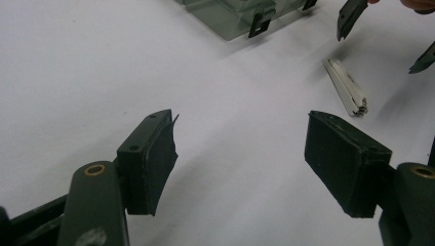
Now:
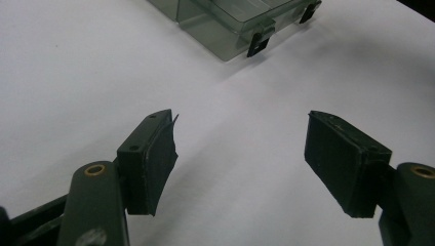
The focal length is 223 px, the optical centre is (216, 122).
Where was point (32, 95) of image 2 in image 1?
[51, 62]
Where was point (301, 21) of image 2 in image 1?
[304, 7]
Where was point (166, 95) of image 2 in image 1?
[171, 68]
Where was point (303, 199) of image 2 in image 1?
[296, 164]
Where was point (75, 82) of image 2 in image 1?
[89, 53]
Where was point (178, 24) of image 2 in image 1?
[184, 6]
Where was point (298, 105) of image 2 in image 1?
[296, 82]
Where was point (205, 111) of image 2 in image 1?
[207, 83]
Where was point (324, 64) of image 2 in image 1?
[325, 48]
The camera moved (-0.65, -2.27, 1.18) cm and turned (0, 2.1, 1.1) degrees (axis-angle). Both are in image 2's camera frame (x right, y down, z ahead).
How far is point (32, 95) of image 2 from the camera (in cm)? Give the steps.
Match in image 1: (51, 62)
Lens distortion: small
With the camera's turn undone = (51, 62) rotated by (0, -2.1, -1.1) degrees = (37, 64)
Disparity in y = 64 - 95 = -31 px
Pixels from centre = 64 - 122 = -58 px
Depth = (focal length × move down - pixels from centre × move ahead) / disparity = (223 × (-2.27) - (-58) × 1.18) / (-31) = (-506.21 - (-68.44)) / (-31) = -437.77 / (-31) = 14.1 cm
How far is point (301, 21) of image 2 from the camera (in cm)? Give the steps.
Match in image 1: (304, 7)
Lens distortion: small
With the camera's turn undone = (304, 7) rotated by (0, -2.1, -1.1) degrees = (293, 7)
Disparity in y = 7 - 21 = -14 px
Pixels from centre = 7 - 122 = -115 px
Depth = (focal length × move down - pixels from centre × move ahead) / disparity = (223 × (-2.27) - (-115) × 1.18) / (-14) = (-506.21 - (-135.7)) / (-14) = -370.51 / (-14) = 26.5 cm
